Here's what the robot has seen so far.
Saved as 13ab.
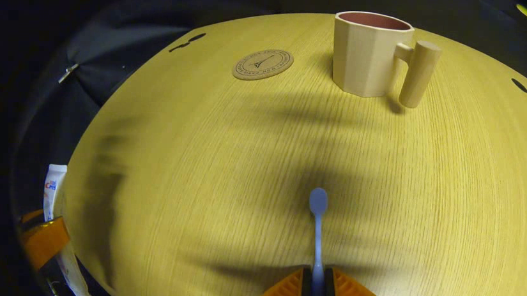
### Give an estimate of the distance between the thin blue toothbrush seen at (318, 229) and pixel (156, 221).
16.3 centimetres.

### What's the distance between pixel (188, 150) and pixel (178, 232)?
9.9 centimetres.

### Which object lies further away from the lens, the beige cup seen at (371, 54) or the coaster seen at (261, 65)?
The coaster.

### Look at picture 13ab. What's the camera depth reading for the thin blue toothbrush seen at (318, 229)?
13.4 centimetres.

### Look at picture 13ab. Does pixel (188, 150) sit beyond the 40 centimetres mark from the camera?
Nope.

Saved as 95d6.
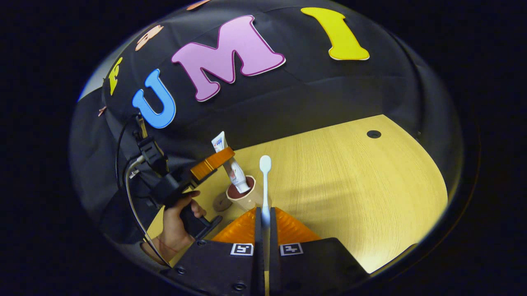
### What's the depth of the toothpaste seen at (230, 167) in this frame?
25.7 centimetres.

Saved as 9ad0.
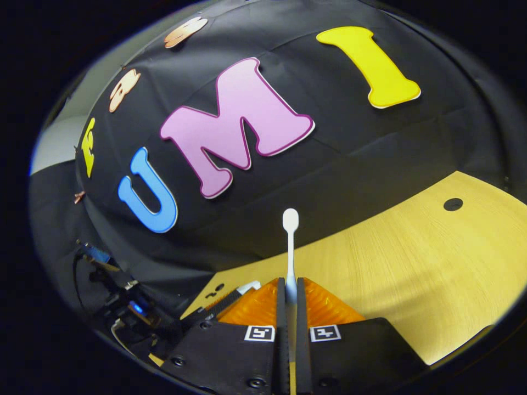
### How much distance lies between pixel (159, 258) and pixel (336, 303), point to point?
94.8 centimetres.

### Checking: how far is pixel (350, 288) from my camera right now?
27.2 centimetres.

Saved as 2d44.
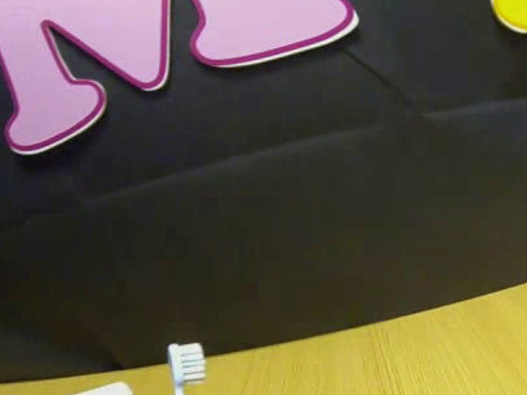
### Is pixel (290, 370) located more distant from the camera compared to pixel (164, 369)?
Nope.

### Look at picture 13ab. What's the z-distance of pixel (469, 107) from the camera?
15.9 centimetres.

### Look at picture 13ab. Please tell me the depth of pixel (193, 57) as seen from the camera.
38.8 centimetres.

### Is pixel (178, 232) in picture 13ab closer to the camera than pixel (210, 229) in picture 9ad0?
Yep.

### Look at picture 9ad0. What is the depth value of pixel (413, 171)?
32.5 centimetres.

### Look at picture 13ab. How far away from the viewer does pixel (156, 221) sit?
18.3 centimetres.

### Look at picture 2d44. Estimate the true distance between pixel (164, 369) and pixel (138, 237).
19.5 centimetres.

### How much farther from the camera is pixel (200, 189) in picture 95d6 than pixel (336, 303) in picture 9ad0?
43.5 centimetres.

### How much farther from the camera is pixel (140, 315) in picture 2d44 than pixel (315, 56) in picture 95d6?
16.8 centimetres.

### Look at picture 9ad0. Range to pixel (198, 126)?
41.2 centimetres.

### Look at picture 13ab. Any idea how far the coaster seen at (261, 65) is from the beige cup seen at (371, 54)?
16.6 centimetres.

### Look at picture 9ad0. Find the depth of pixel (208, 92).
36.6 centimetres.

